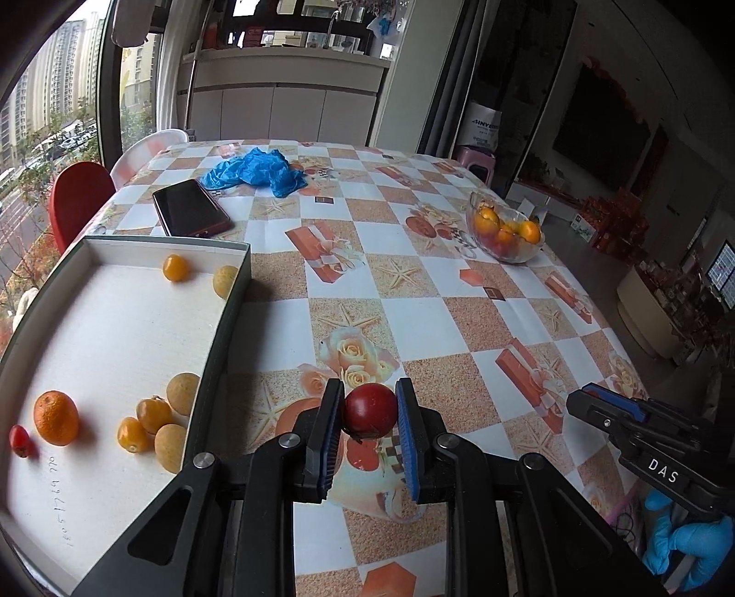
Please compare the surface at (540, 437) and the surface at (554, 380) and say which is nearer to the camera.
A: the surface at (554, 380)
B: the surface at (540, 437)
=> B
Depth of the surface at (443, 301) from the viewer?
A: 107 cm
B: 27 cm
C: 53 cm
=> B
For the log: distance between the surface at (583, 295) and the surface at (573, 380)?
A: 19 cm
B: 57 cm
C: 33 cm
=> A
What's the camera depth reading for the surface at (552, 395)?
A: 37 cm
B: 8 cm
C: 22 cm
D: 13 cm
=> C
